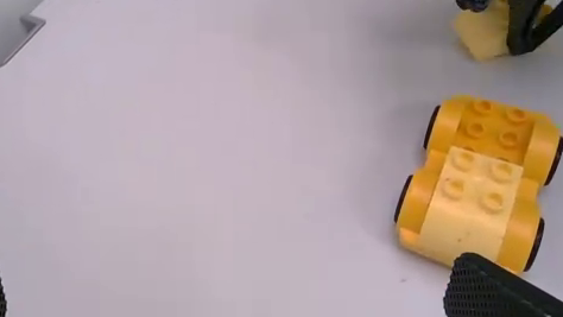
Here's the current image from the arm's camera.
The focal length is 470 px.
What is the longest dimension of the pale yellow block at x=468, y=216? Tell me briefly.
Looks like 2.0 inches.
Please give distance of the pale yellow block at x=468, y=216 from the small yellow plastic block at x=481, y=31. Tell me briefly.
Somewhere around 5.5 inches.
